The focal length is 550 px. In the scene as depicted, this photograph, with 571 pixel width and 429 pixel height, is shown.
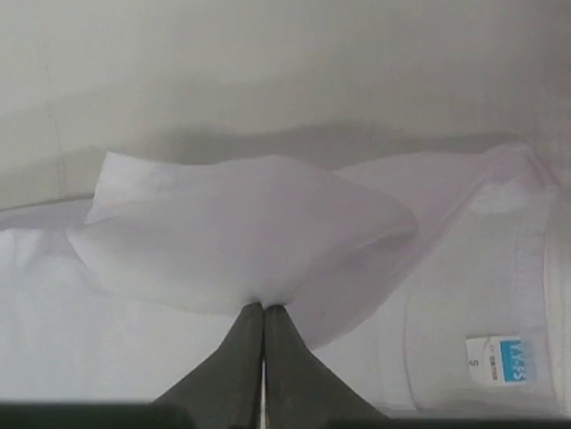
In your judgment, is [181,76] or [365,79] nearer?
[365,79]

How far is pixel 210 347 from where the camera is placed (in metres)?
0.332

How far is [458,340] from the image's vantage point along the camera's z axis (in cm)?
28.2

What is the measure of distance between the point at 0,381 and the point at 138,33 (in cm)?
27.6

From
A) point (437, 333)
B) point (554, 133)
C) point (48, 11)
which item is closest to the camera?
point (554, 133)

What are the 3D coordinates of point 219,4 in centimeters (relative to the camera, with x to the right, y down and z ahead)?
(-3.6, -11.2, 30.2)

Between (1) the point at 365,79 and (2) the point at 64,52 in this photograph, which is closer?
(1) the point at 365,79

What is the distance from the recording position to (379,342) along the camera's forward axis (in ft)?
0.974

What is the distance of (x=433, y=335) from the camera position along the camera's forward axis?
0.287 m

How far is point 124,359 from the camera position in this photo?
0.356 m

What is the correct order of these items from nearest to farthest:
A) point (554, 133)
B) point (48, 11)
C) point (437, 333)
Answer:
point (554, 133)
point (437, 333)
point (48, 11)

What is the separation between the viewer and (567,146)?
0.255 metres

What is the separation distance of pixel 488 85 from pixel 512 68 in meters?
0.012

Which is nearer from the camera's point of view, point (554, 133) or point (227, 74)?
point (554, 133)

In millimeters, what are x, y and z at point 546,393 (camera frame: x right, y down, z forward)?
(130, 89, 272)

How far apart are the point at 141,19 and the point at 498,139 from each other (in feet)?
0.672

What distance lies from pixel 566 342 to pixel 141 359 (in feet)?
0.811

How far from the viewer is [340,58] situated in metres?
0.284

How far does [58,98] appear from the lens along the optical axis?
0.345 meters

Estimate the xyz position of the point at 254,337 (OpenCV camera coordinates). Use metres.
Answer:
(-0.007, 0.026, 0.115)

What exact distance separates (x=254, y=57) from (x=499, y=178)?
0.140 meters

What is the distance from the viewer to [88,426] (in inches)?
1.27

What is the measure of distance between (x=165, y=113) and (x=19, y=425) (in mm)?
303
